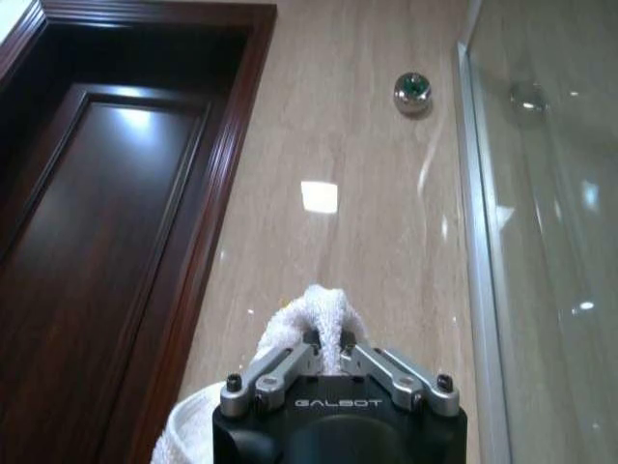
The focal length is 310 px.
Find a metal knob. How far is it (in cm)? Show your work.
Location: (412, 87)
Edges: (394, 93), (431, 93)
Size in pixels = 431 - 394 = 37 px
Real size ≈ 8.8 cm
Distance = focal length × real size / size in pixels = 310 × 8.8 / 37 = 73.7 cm
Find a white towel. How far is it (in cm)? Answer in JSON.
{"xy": [323, 309], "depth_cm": 20.7}
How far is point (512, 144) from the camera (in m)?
0.621
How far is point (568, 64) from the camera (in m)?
0.608
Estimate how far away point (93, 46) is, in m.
1.018
